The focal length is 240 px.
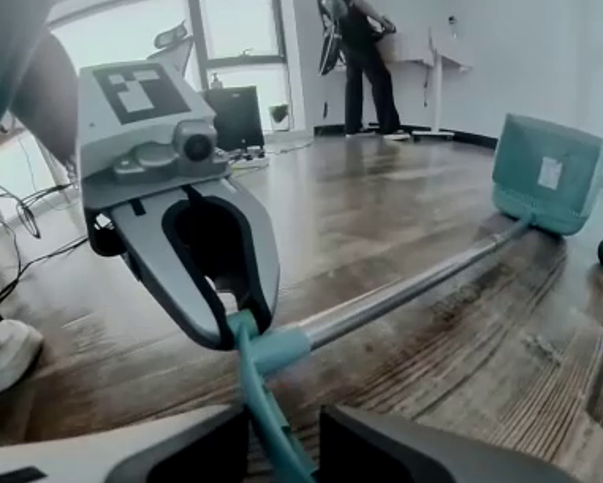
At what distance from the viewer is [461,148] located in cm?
161.9

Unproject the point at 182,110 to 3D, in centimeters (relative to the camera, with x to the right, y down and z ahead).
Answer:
(-7.5, -8.9, 14.2)

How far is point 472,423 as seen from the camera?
0.12m

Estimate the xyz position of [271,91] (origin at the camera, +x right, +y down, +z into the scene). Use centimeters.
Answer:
(-32.6, -175.4, 263.2)

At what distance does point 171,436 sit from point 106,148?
0.14 metres

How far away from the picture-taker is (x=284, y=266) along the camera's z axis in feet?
1.10

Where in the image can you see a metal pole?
(417, 282)

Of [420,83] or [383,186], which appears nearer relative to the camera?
[383,186]

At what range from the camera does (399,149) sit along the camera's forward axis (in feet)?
4.60

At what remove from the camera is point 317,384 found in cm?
16.9

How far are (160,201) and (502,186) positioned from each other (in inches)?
25.16

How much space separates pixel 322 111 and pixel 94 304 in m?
2.94

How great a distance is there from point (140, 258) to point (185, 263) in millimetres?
24

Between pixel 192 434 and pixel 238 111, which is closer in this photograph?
pixel 192 434

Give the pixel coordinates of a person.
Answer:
(358, 37)

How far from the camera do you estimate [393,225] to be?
436mm

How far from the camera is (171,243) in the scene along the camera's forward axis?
12.3cm

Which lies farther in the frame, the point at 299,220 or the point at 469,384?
the point at 299,220

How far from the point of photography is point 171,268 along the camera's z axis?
0.11 m
